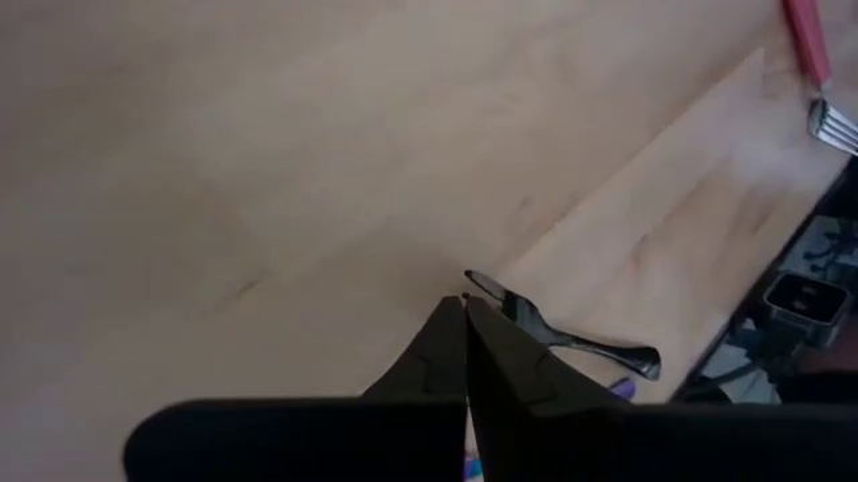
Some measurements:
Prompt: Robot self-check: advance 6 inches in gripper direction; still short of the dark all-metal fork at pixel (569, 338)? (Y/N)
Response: N.

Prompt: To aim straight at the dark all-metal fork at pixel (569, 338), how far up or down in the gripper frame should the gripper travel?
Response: Down: 2.2 inches.

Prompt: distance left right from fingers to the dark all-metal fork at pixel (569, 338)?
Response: Right: 2.2 inches.

